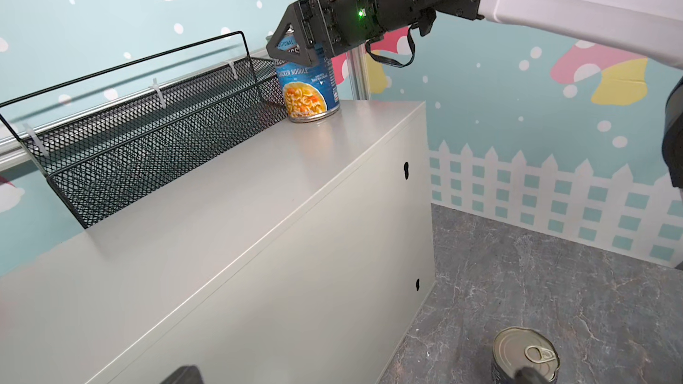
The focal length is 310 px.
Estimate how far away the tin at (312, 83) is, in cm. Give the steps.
Actual size ≈ 7.9 cm
Edge pixels: (282, 92), (334, 78)
Size in the image = √((334 − 282)² + (92 − 78)²) = 54 px
Distance = focal length × actual size / size in the image = 310 × 7.9 / 54 = 45.4 cm
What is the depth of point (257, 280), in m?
0.26
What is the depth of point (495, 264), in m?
0.65
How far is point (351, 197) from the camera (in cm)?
34.7
